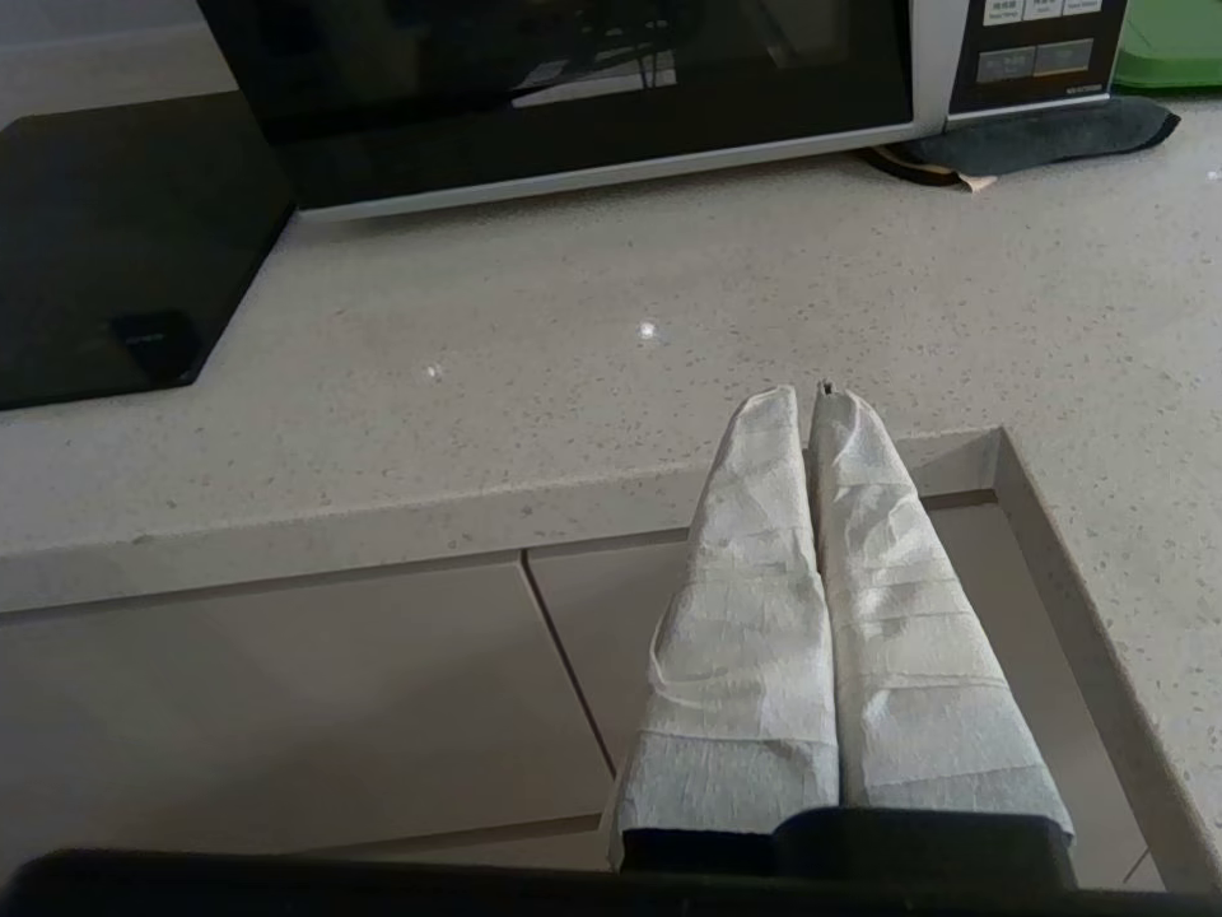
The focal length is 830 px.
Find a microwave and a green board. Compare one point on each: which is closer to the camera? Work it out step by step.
Microwave: at (437, 103), depth ≈ 44.3 cm
Green board: at (1200, 42), depth ≈ 56.2 cm
Compare the depths: 44.3 < 56.2
Answer: microwave
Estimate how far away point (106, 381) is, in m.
0.420
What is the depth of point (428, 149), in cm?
45.8
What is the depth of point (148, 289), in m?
0.484
